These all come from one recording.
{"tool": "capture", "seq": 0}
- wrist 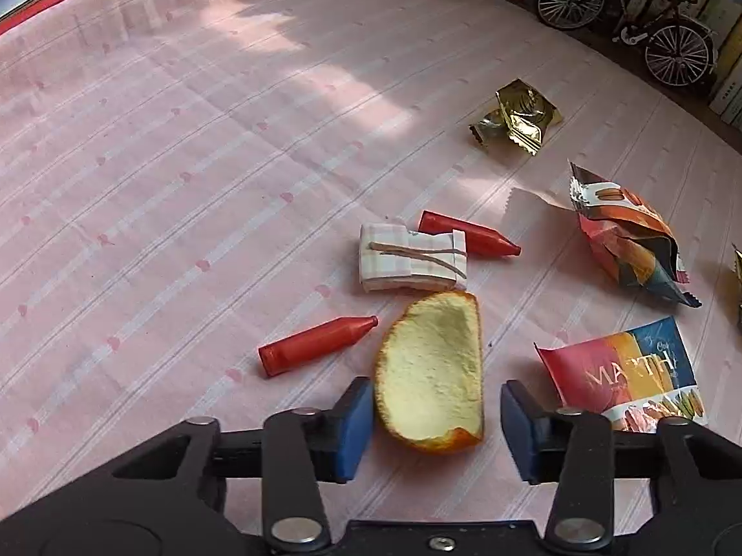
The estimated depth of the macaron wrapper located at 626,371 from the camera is 7 inches.
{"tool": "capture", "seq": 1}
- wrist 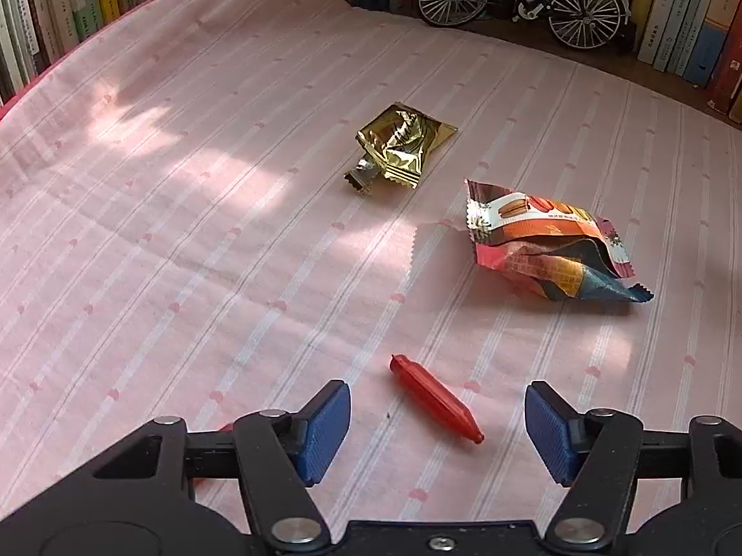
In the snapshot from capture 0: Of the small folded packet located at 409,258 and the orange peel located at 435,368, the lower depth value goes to the orange peel.
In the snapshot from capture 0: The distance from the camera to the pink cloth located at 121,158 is 8 inches.
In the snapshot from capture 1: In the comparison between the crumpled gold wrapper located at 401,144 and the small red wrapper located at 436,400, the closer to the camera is the small red wrapper.
